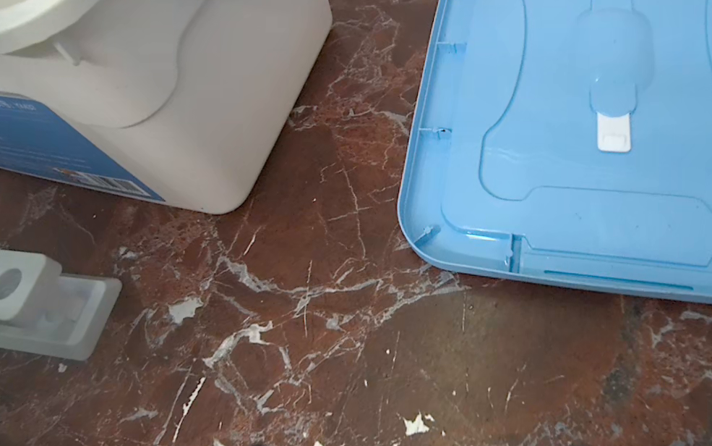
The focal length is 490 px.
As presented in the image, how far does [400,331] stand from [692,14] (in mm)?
280

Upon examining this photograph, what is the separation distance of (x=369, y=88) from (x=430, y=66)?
0.163ft

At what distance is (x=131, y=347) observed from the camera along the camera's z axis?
0.32 m

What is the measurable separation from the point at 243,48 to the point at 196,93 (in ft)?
0.15

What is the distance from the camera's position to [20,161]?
36.3 cm

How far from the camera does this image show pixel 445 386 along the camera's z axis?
0.25 metres

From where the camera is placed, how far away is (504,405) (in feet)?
0.79

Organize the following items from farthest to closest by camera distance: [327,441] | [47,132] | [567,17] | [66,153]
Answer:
[567,17] > [66,153] > [47,132] > [327,441]

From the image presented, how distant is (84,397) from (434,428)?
0.20 metres

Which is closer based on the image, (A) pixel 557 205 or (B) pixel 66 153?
(A) pixel 557 205

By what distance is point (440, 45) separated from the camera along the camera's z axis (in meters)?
0.35

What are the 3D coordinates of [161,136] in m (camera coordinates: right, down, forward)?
(-0.098, -0.042, 0.261)

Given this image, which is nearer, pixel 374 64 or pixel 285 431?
pixel 285 431

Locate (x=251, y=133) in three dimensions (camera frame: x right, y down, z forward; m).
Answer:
(-0.065, -0.054, 0.319)

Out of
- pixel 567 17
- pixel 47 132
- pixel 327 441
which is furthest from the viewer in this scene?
pixel 567 17

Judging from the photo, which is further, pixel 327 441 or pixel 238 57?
pixel 238 57

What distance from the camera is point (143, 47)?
0.22 meters

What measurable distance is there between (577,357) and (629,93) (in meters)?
0.16

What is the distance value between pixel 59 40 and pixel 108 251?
193 mm

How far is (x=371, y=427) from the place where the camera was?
25.4 cm

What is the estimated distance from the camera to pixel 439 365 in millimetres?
258

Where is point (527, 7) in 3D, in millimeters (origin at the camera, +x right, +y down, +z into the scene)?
(130, -152, 346)

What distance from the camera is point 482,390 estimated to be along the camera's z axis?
0.25 metres
